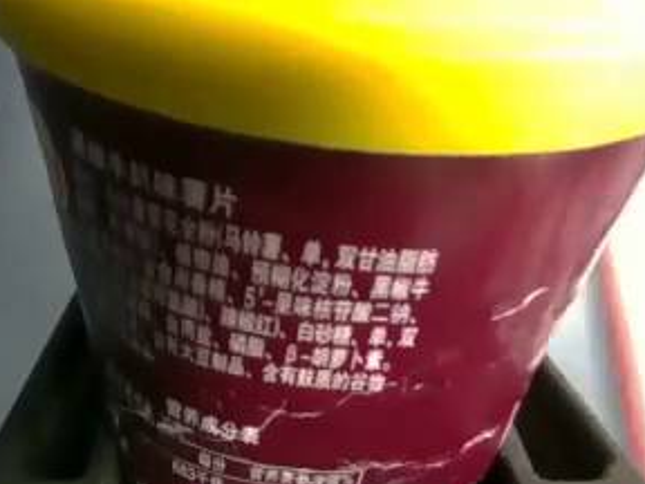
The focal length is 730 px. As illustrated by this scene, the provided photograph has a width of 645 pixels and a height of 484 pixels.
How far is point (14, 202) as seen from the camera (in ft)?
1.082

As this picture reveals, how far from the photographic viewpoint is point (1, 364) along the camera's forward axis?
0.264 metres

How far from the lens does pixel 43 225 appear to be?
0.320 metres

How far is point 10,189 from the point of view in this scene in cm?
33.6

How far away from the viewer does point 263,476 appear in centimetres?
7.3

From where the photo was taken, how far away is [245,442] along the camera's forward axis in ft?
0.229
